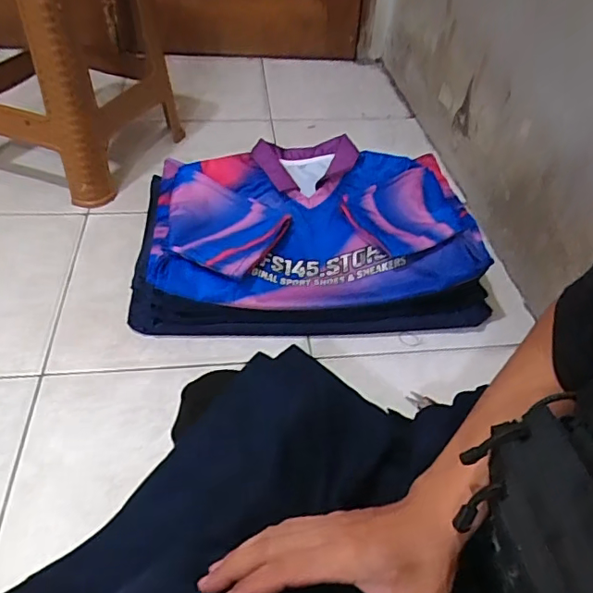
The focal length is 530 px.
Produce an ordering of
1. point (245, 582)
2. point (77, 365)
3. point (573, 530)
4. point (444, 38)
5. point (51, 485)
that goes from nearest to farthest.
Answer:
point (573, 530) → point (245, 582) → point (51, 485) → point (77, 365) → point (444, 38)

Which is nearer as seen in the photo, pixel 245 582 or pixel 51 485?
pixel 245 582

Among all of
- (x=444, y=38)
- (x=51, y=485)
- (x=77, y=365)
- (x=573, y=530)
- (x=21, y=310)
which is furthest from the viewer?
(x=444, y=38)

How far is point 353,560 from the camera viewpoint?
34.4cm

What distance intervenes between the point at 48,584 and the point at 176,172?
0.701 meters

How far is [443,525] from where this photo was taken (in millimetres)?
365

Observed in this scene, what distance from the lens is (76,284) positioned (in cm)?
90.0

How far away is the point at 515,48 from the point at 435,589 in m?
0.863

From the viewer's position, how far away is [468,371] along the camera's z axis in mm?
795

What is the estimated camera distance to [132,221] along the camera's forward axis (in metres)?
1.040

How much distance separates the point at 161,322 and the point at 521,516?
0.583 m

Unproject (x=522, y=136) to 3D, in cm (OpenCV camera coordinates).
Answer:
(37.7, -26.7, 87.8)

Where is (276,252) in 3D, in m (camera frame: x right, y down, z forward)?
(-0.033, -0.073, 0.863)

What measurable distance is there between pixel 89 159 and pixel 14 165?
0.241 metres

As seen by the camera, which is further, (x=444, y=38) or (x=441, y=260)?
(x=444, y=38)

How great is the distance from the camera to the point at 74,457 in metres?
0.676

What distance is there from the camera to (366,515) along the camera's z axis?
383mm

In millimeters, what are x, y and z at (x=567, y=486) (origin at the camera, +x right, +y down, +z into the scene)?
(162, 113, 314)

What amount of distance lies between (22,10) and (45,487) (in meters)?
0.702

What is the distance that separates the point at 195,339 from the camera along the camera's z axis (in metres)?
0.816

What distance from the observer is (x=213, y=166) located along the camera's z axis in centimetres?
92.1

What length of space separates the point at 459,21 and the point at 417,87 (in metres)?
0.216

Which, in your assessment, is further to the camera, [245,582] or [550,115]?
[550,115]
